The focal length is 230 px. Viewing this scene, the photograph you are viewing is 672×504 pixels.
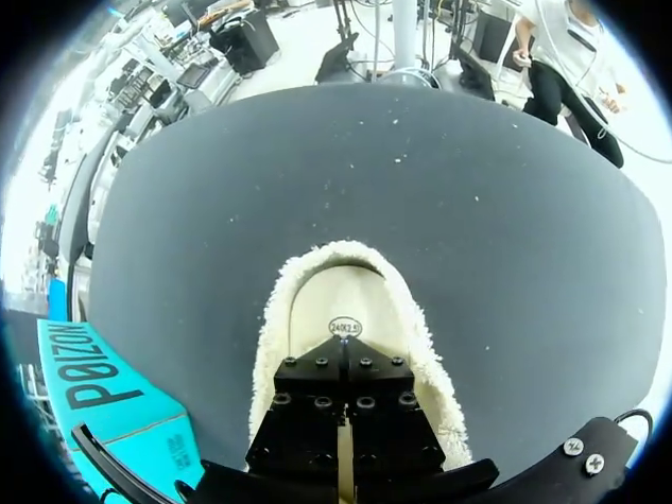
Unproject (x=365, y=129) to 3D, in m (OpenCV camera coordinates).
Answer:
(0.024, -0.101, 0.165)

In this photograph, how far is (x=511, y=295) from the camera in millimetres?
118

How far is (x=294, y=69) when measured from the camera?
51.35 inches

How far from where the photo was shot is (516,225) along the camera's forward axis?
0.412 ft

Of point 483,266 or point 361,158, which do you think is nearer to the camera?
point 483,266

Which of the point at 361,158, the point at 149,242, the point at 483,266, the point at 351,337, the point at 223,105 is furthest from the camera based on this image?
the point at 223,105

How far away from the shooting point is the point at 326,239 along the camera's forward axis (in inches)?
5.98

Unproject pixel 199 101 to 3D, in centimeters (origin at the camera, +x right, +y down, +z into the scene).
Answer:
(-105.7, -116.3, 118.8)

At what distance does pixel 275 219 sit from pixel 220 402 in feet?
0.54

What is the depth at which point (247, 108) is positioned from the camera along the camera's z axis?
206 mm

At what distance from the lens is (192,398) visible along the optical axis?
0.15 meters

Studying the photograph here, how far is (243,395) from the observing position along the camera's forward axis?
0.14 m

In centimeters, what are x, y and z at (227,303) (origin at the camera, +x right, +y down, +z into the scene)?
(-8.5, 4.0, 15.8)

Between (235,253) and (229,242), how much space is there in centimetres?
1.1

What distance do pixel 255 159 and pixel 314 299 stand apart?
14.3 centimetres

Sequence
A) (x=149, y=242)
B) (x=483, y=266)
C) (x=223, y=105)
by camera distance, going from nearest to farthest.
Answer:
1. (x=483, y=266)
2. (x=149, y=242)
3. (x=223, y=105)

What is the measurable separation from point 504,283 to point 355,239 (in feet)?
0.36

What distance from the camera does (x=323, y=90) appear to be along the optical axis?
0.19 m

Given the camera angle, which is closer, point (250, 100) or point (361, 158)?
point (361, 158)

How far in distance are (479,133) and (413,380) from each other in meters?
0.20

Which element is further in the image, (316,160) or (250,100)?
(250,100)

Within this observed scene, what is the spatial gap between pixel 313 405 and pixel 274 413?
0.046ft

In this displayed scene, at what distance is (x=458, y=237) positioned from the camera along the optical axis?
0.13 meters
